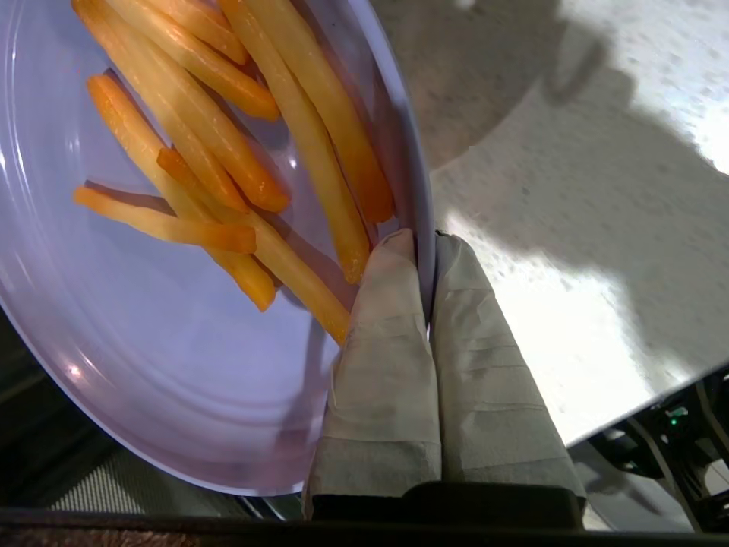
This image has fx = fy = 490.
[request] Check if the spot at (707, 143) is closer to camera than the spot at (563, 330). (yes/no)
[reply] yes
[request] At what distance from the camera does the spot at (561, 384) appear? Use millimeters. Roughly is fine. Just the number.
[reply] 242
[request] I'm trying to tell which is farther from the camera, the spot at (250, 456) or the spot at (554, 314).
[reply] spot at (554, 314)
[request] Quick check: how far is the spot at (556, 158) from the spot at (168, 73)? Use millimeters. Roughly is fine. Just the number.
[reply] 148
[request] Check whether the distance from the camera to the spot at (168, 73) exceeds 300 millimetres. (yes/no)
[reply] no
